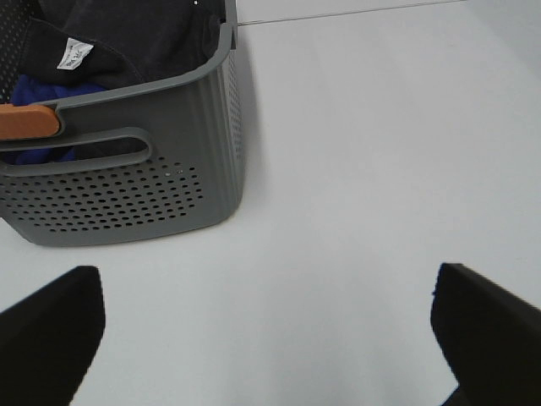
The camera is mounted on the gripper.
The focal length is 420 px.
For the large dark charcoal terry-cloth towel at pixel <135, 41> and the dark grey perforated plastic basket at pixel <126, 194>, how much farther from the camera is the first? Depth difference is 0.108 m.
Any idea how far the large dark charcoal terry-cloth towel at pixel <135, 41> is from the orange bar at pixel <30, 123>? approx 0.226 m
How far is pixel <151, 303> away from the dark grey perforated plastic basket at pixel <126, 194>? Close to 0.105 m.
